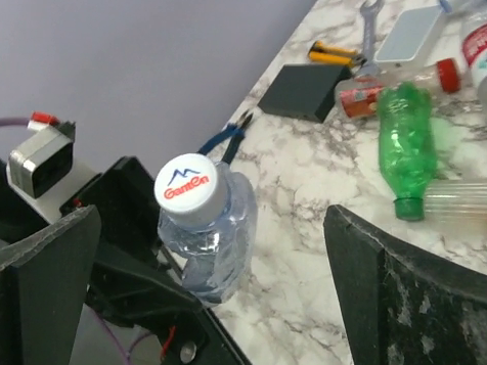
- Of the white-capped bottle at (x=198, y=199) and the green bottle at (x=405, y=144), is the green bottle at (x=405, y=144) the one that isn't nearer the camera?
- Yes.
- To shift the view from the green bottle at (x=405, y=144) toward the white-capped bottle at (x=198, y=199), should the camera pan right or left?
- Left.
- If the green bottle at (x=405, y=144) were moved halfway toward the white-capped bottle at (x=198, y=199), would it then be right of the white-capped bottle at (x=198, y=199) in the camera's view?
- Yes.
- If the image is read out row by row starting from the top, is the white-capped bottle at (x=198, y=199) reached before the green bottle at (x=405, y=144)?
- No.
- Starting at the camera, which would the arm touch after the longer straight move, the green bottle at (x=405, y=144) or the white-capped bottle at (x=198, y=199)?
- The green bottle.
